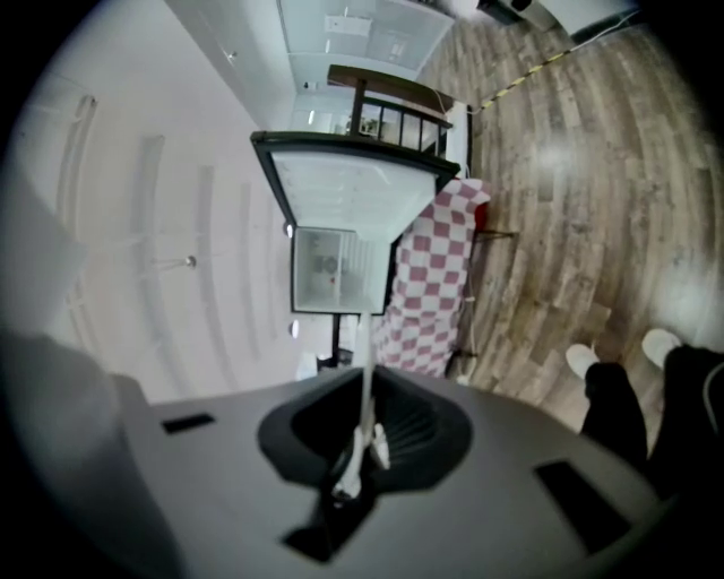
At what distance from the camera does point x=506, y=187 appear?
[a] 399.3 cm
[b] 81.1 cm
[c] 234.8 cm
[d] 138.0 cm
b

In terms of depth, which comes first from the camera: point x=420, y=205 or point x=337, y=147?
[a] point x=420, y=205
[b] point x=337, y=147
b

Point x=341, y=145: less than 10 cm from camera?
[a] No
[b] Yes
a

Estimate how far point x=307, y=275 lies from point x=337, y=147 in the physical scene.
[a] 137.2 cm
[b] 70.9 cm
b

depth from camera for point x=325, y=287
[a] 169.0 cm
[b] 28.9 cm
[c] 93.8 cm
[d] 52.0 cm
c

